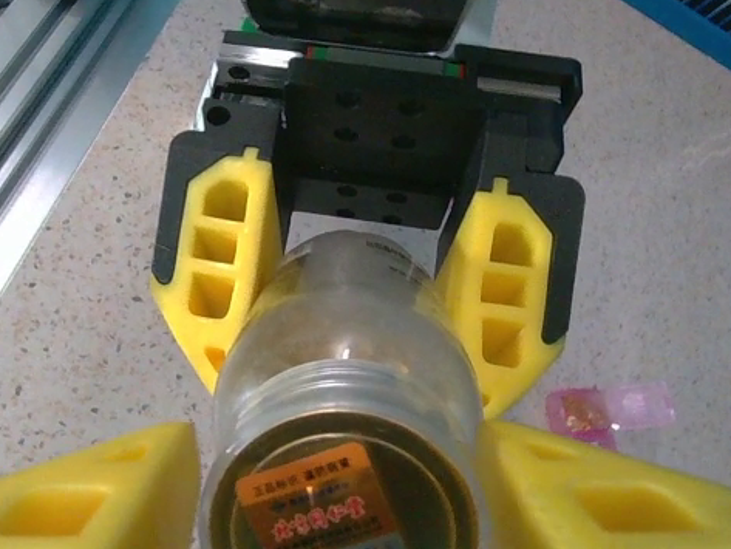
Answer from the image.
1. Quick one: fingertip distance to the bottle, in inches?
Approx. 0.5 inches.
